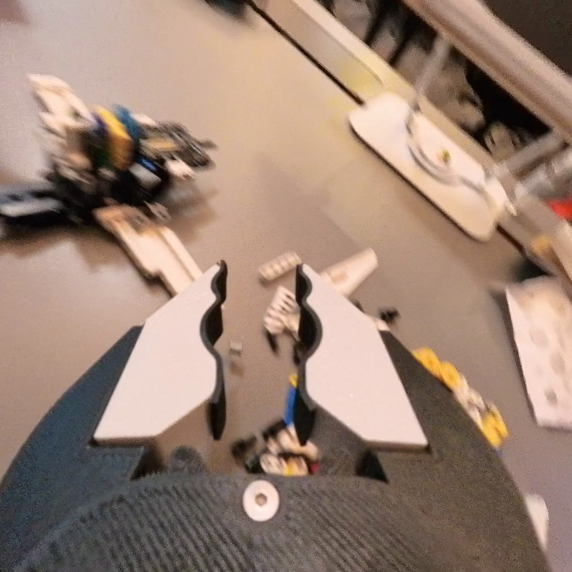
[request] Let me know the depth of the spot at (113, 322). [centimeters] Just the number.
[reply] 17.5
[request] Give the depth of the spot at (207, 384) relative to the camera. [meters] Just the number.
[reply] 0.073
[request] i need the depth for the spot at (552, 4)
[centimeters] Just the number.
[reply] 26.0
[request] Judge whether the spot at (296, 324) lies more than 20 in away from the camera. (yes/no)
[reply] no
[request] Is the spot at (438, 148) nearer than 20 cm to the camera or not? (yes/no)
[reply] no
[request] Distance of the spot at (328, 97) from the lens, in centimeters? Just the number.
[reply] 41.0
